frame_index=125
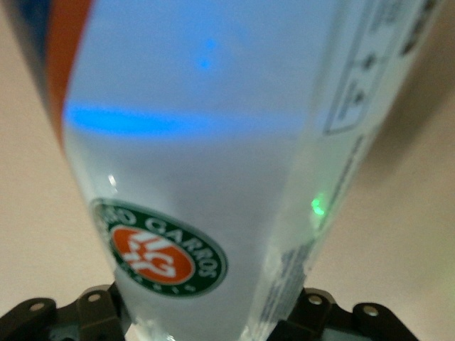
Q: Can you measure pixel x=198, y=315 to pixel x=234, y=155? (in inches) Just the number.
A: 2.2
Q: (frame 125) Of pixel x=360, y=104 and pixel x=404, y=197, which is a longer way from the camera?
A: pixel x=404, y=197
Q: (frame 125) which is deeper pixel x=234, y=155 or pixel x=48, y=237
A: pixel x=48, y=237
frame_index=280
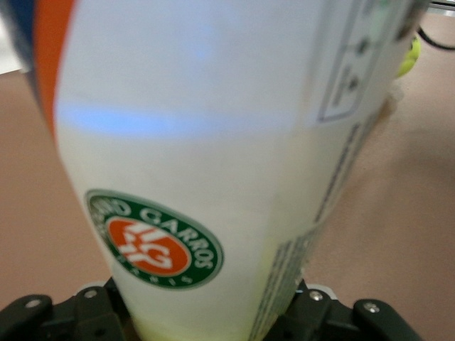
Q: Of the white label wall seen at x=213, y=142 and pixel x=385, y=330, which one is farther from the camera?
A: pixel x=385, y=330
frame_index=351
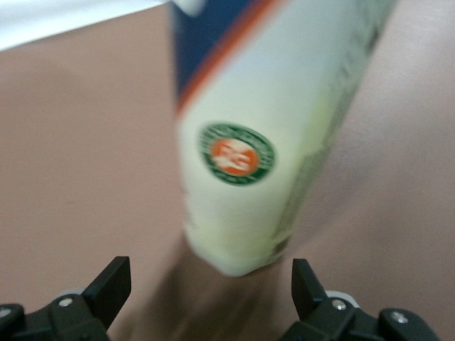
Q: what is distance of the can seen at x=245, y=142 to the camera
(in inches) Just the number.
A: 3.8
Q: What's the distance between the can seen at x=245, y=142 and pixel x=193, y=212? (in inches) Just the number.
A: 2.5
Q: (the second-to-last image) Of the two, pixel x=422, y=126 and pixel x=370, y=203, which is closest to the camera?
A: pixel x=370, y=203
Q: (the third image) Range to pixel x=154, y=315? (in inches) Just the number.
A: 6.6
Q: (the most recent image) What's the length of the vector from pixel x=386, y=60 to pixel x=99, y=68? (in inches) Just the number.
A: 16.9
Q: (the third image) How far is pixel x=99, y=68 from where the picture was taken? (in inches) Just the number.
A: 14.1
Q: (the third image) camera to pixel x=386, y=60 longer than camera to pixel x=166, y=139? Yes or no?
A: Yes.
